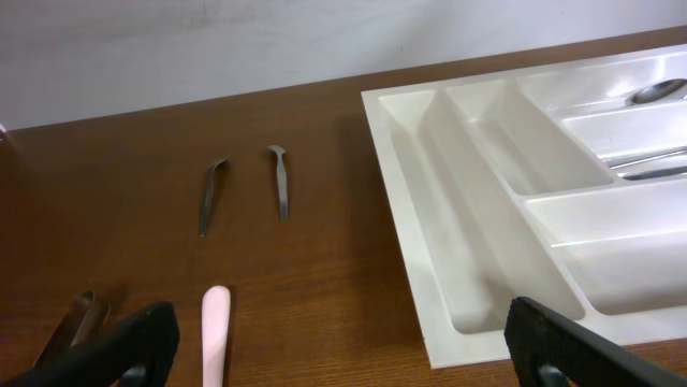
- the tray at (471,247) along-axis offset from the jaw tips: 17.3 cm.
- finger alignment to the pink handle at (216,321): Left 9.6 cm; down 12.8 cm.
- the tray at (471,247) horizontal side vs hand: Right.
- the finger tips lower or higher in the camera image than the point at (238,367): Higher.
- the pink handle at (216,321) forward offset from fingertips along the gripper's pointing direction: 12.0 cm.
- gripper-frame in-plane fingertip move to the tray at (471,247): Right 10.7 cm; down 9.7 cm.
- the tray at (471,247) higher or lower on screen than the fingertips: Higher.
